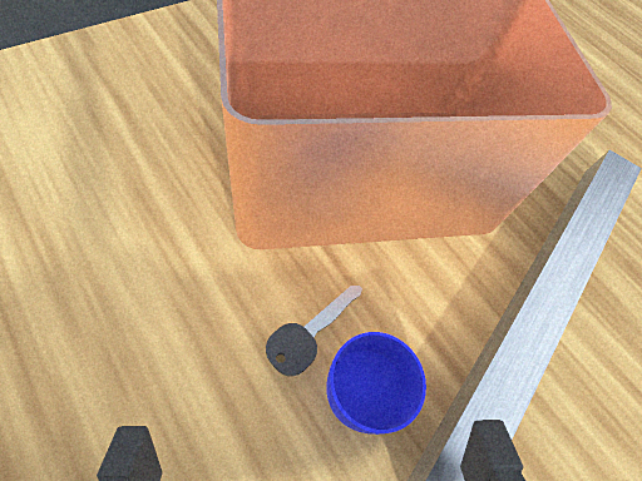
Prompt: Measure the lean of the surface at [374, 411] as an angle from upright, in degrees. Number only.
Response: 90

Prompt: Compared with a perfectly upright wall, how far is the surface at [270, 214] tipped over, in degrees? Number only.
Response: 0

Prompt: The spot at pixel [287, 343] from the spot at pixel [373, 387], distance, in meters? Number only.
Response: 0.038

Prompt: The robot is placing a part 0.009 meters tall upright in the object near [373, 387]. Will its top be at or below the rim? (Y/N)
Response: Y

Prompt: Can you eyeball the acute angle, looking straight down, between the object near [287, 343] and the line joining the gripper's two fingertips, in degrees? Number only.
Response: 42

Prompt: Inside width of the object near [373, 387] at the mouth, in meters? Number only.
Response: 0.032

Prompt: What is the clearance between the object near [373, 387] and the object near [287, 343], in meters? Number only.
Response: 0.007

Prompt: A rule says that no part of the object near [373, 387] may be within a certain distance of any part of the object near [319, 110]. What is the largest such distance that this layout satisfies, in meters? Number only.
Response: 0.049

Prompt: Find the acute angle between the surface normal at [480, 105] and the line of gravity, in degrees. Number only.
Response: 90

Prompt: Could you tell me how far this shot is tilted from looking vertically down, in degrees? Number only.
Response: 29

